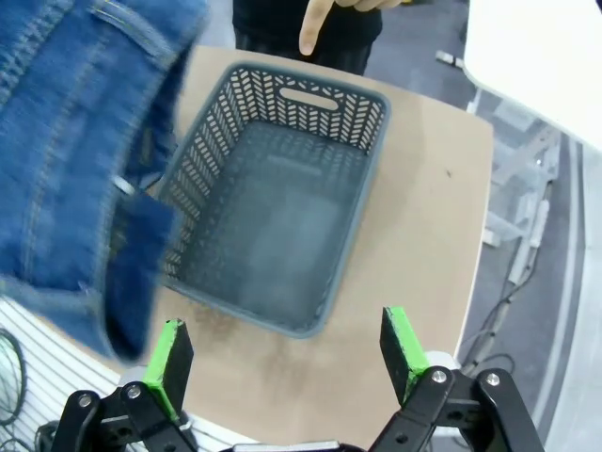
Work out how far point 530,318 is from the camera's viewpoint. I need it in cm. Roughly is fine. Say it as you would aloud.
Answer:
one hundred twenty-six centimetres
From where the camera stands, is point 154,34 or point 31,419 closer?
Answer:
point 154,34
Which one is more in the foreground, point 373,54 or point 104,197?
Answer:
point 104,197
